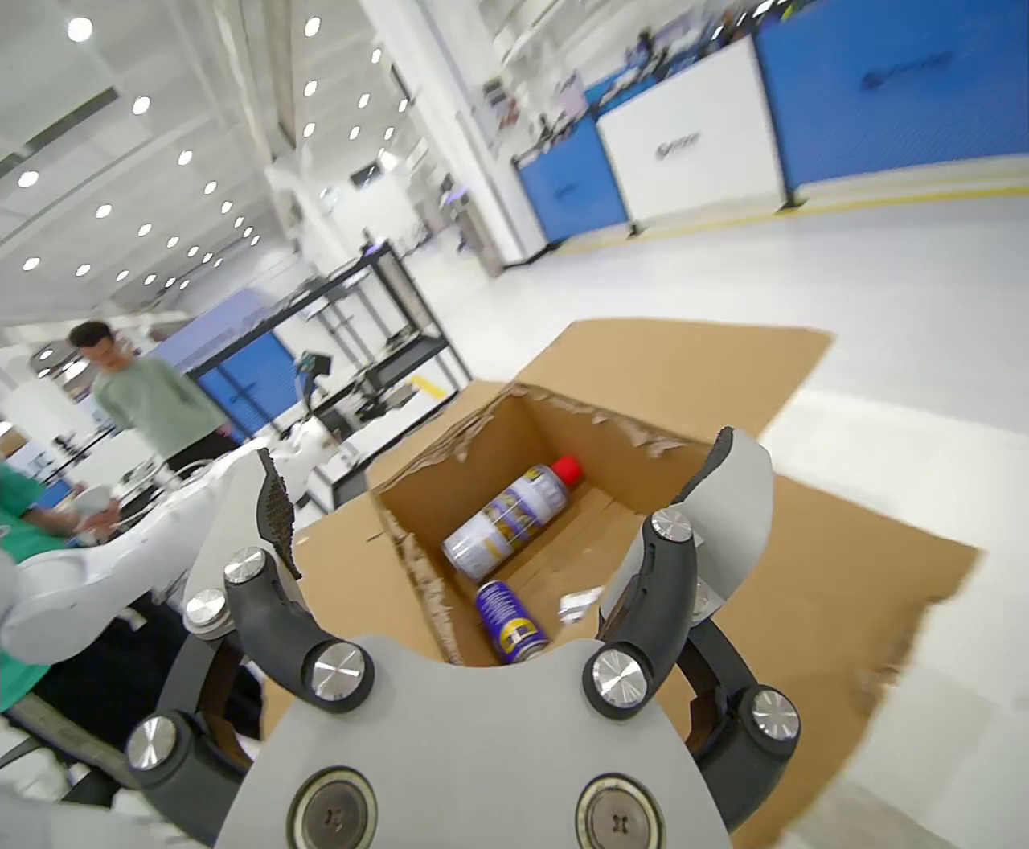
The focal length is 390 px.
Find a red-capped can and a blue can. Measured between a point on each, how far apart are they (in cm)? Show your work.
Red-capped can: pixel (510, 518), depth ≈ 46.7 cm
Blue can: pixel (510, 622), depth ≈ 37.2 cm
Offset across the image ≈ 7.6 cm
Depth offset = 46.7 - 37.2 = 9.5 cm
Total distance = sqrt(offset across the image^2 + depth offset^2) = sqrt(7.6^2 + 9.5^2) = 12.2 cm
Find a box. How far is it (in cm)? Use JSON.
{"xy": [815, 600], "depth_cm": 17.5}
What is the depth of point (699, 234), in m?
2.778
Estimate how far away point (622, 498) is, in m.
0.461
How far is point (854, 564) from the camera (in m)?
0.173
